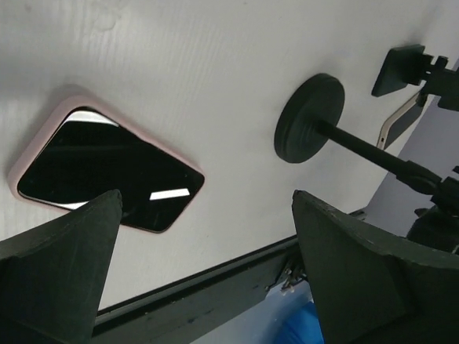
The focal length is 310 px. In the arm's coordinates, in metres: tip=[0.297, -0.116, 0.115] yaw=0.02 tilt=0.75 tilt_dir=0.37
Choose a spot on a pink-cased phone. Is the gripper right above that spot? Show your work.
Pink-cased phone: at (72, 103)
Where the gripper would land: (120, 126)
Error right in the image ≈ -0.025 m
Error up in the image ≈ 0.023 m
Image right, in the arm's axes = (cos(yaw), sin(yaw)) = (cos(0.02), sin(0.02)) = (1.000, 0.020)
Image up, in the arm's axes = (-sin(yaw), cos(yaw)) = (-0.020, 1.000)
Move = error right * image right + error up * image up = -0.025 * (1.000, 0.020) + 0.023 * (-0.020, 1.000) = (-0.025, 0.022) m
New position = tip + move = (0.297, -0.116) + (-0.025, 0.022) = (0.272, -0.094) m
Distance to move = sqrt((-0.025)^2 + 0.022^2) = 0.033 m
Lined up (within 0.02 m)? 0.033 >= 0.02, so no
